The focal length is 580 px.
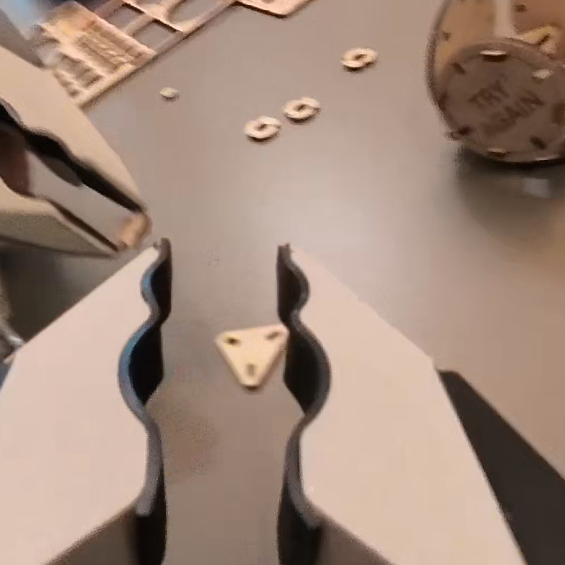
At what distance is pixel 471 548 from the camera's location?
68mm

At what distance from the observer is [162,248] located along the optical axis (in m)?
0.140

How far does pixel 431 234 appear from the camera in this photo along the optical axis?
24.6 centimetres

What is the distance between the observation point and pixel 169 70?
39.8 cm

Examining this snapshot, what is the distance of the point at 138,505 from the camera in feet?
0.225

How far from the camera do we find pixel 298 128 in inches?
12.45

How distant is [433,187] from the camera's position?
26.3 cm

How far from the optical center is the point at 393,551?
6.7 centimetres

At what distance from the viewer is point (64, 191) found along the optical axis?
1.101 feet
